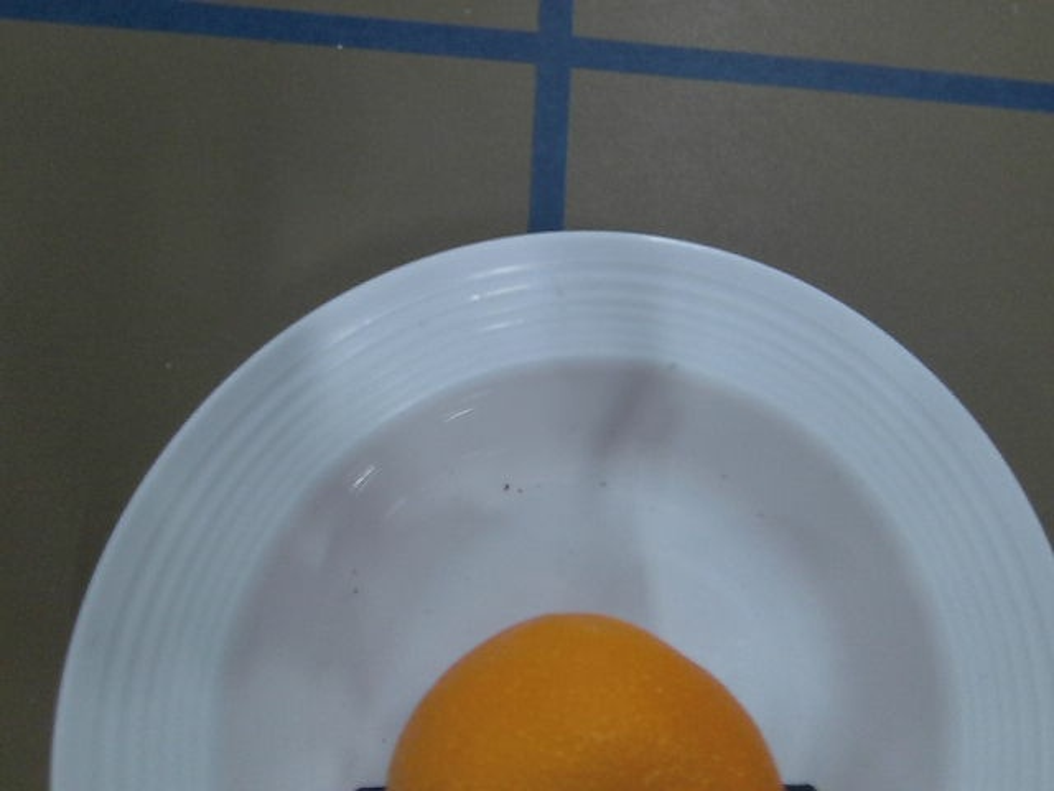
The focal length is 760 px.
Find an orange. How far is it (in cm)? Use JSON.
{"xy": [568, 701], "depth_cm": 14.6}
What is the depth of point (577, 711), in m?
0.144
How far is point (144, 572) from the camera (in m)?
0.161
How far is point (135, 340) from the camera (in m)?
0.198
